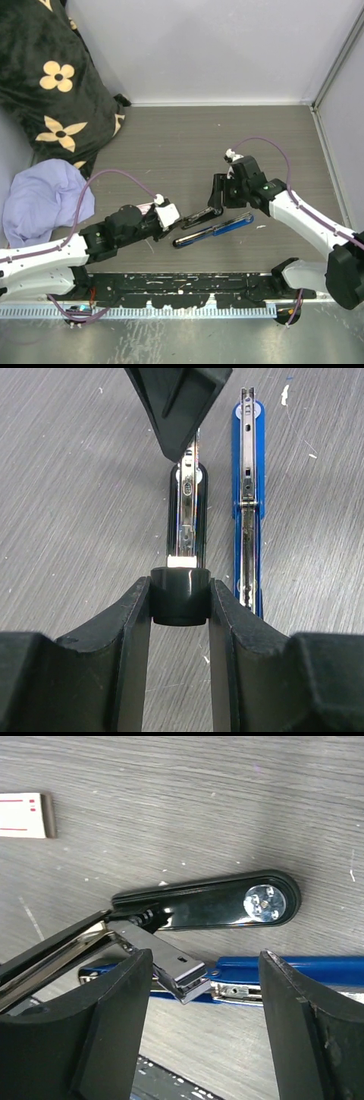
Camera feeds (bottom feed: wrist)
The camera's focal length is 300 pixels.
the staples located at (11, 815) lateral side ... left
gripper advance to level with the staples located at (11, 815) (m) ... 0.169
